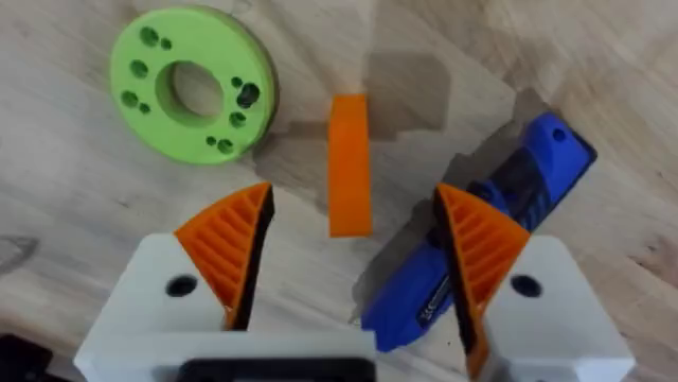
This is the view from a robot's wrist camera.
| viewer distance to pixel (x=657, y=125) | 235 millimetres |
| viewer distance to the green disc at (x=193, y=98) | 232 millimetres |
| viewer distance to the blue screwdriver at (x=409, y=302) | 259 millimetres |
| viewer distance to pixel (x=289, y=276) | 302 millimetres |
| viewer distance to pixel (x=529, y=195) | 220 millimetres |
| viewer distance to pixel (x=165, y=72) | 215 millimetres |
